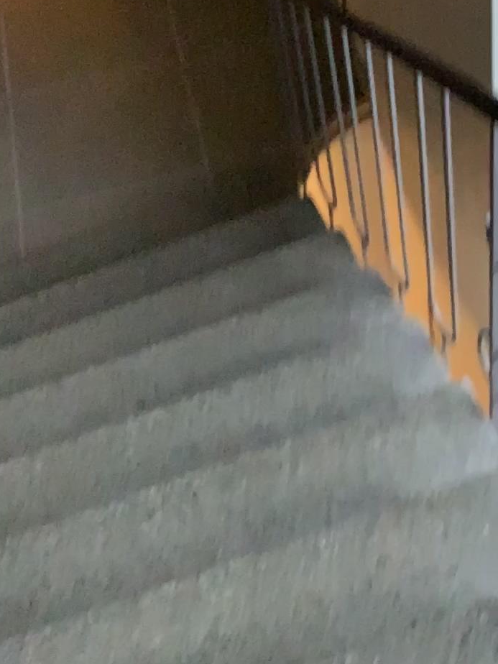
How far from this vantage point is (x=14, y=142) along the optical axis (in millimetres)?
4537

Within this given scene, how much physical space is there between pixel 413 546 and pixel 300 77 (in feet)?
5.67

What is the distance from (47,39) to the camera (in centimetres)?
486

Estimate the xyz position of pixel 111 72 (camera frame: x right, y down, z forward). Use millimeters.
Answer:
(-561, -1063, 4682)

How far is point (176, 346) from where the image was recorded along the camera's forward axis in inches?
116

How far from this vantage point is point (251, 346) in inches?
114

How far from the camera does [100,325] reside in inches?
128

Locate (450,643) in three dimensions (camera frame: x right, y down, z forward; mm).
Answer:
(336, 516, 1915)

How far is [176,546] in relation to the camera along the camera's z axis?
2.30 metres

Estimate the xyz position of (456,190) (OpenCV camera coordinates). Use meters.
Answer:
(0.63, -0.43, 3.43)

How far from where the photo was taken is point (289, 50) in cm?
342

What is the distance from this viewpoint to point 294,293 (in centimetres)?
307

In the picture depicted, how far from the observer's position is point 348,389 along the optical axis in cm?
267

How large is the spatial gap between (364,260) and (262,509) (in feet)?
3.33
